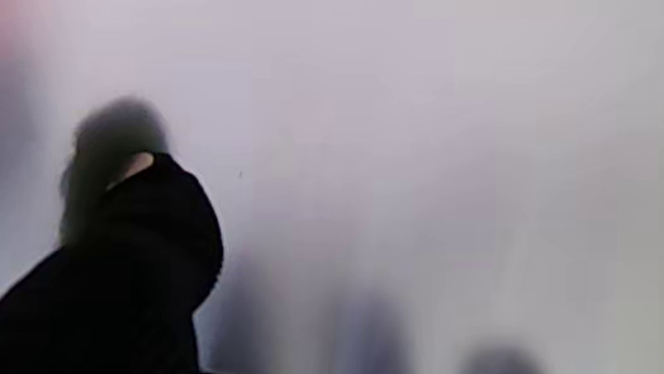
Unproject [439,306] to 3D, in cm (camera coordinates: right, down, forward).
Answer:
(2.1, 2.4, 14.5)

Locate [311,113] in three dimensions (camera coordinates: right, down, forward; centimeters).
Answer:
(-0.4, -1.4, 13.2)

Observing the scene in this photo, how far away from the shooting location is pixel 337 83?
0.13m

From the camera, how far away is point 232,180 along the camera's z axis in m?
0.13

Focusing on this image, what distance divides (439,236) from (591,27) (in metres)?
0.05

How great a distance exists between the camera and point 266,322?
0.14 meters

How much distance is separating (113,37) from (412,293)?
3.01 inches

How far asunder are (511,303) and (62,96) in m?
0.10

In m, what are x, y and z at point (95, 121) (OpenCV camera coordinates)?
(-0.043, -0.012, 0.122)

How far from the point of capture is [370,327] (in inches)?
5.58

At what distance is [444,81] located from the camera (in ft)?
0.46

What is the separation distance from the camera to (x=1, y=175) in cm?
12.0

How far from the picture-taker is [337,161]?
13.5cm

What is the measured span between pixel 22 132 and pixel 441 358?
94mm

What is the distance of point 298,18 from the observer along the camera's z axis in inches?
5.04

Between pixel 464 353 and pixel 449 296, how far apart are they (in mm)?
13

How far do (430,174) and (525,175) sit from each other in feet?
0.07

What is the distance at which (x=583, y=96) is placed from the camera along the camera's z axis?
146 millimetres
